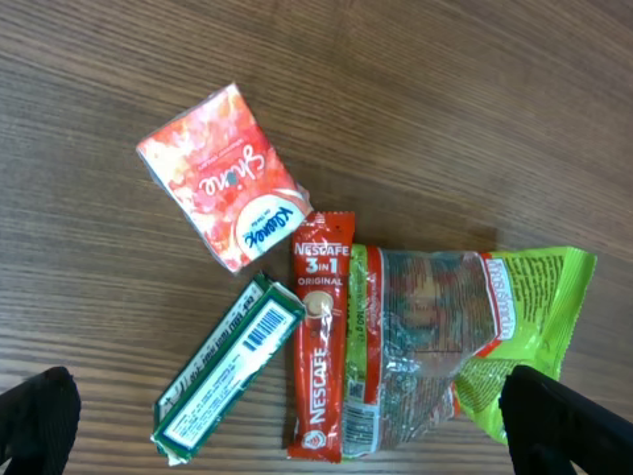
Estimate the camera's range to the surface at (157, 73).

The depth is 199 mm.

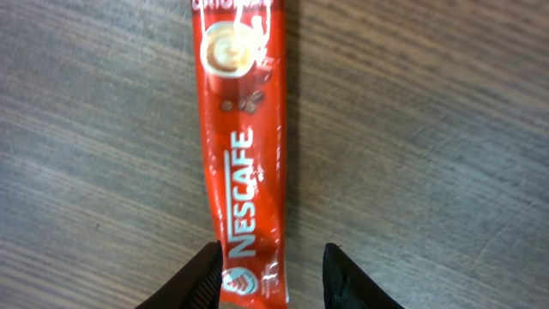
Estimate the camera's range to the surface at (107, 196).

The depth is 118 mm.

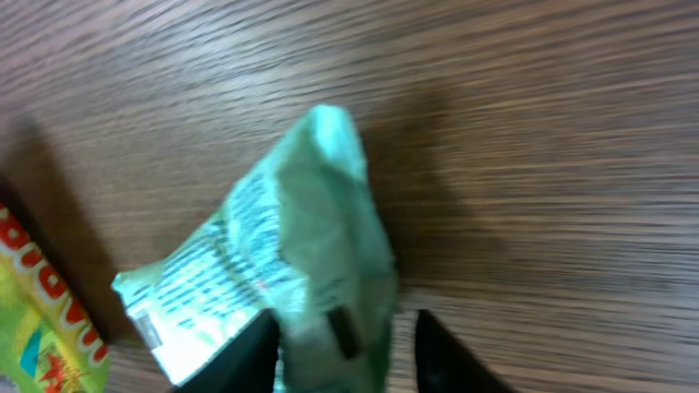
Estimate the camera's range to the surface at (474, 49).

The depth is 79 mm.

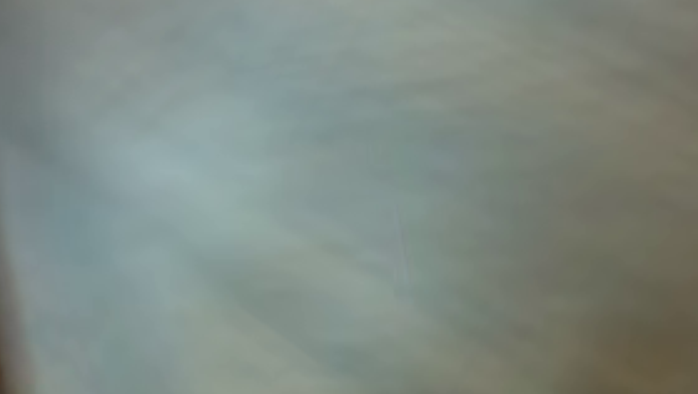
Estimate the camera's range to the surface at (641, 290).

The depth is 94 mm.

